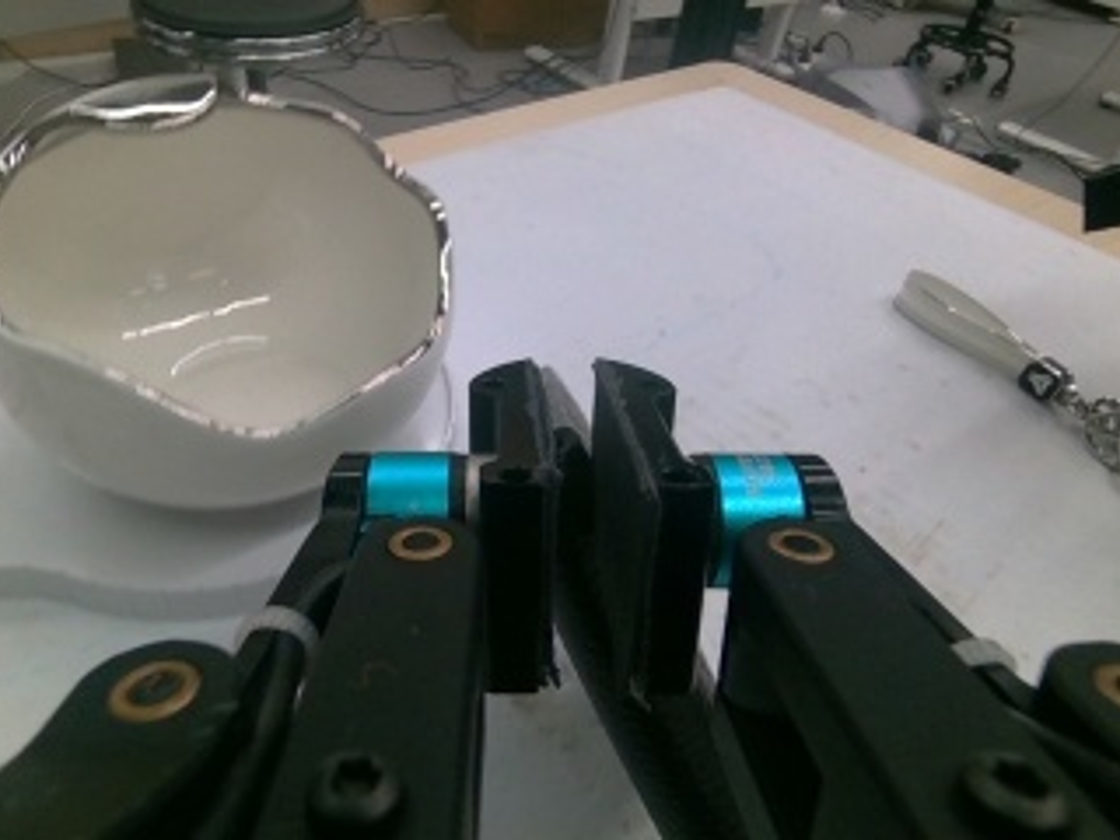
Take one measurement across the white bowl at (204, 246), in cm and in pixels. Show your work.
True size ≈ 12.4 cm
Edges: (206, 78), (206, 505)
Size in pixels = 505 - 78 = 427 px
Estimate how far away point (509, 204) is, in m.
0.43
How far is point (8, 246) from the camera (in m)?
0.20
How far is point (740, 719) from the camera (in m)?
0.08
